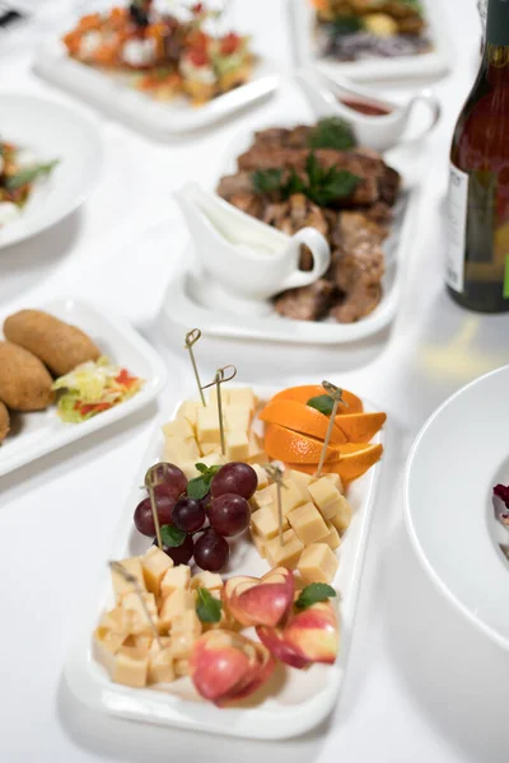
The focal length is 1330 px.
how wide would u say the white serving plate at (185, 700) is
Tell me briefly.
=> About 15.5 centimetres.
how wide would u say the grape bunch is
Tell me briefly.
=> About 6.3 centimetres.
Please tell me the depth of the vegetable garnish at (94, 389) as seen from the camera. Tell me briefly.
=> 85.1 centimetres or so.
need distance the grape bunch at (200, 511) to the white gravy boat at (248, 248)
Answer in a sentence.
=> I'd say 25.8 centimetres.
